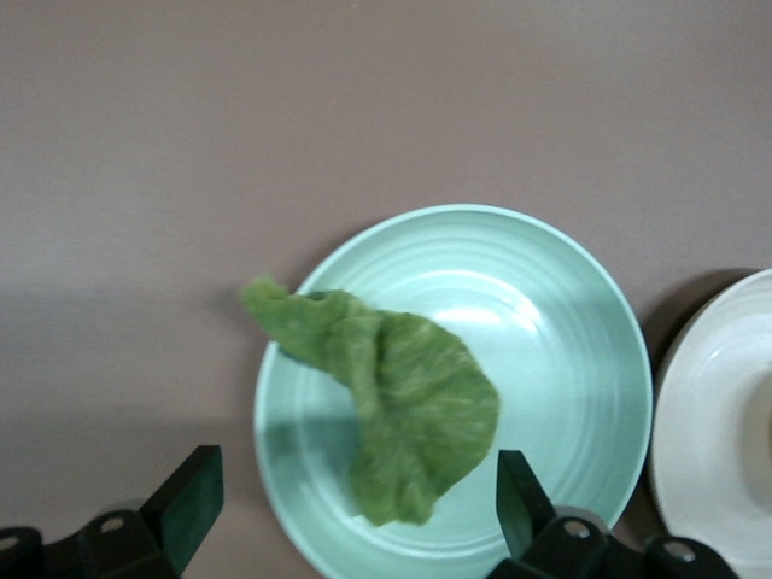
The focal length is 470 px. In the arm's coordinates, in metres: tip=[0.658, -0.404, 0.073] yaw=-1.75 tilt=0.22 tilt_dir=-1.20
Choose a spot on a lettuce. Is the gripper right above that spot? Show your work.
Lettuce: pixel (404, 404)
Where the gripper would land: (344, 426)
Error right in the picture ~ 0.029 m
Error up in the picture ~ 0.010 m
Picture right, in the arm's axes = (cos(yaw), sin(yaw)) = (cos(-1.75), sin(-1.75)) = (-0.178, -0.984)
Picture up, in the arm's axes = (-sin(yaw), cos(yaw)) = (0.984, -0.178)
Move = error right * picture right + error up * picture up = 0.029 * (-0.178, -0.984) + 0.010 * (0.984, -0.178) = (0.005, -0.030) m
Goal = tip + move = (0.658, -0.404) + (0.005, -0.030) = (0.663, -0.434) m
Distance to move = sqrt(0.005**2 + (-0.030)**2) = 0.030 m
Lined up (within 0.02 m)? 0.030 >= 0.02, so no
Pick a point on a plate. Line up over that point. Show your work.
Plate: pixel (567, 313)
Where the gripper would land: (344, 426)
Error right in the picture ~ 0.116 m
Error up in the picture ~ 0.052 m
Picture right, in the arm's axes = (cos(yaw), sin(yaw)) = (cos(-1.75), sin(-1.75)) = (-0.178, -0.984)
Picture up, in the arm's axes = (-sin(yaw), cos(yaw)) = (0.984, -0.178)
Move = error right * picture right + error up * picture up = 0.116 * (-0.178, -0.984) + 0.052 * (0.984, -0.178) = (0.031, -0.123) m
Goal = tip + move = (0.658, -0.404) + (0.031, -0.123) = (0.689, -0.527) m
Distance to move = sqrt(0.031**2 + (-0.123)**2) = 0.127 m
Already lined up (within 0.02 m)? 0.127 >= 0.02, so no
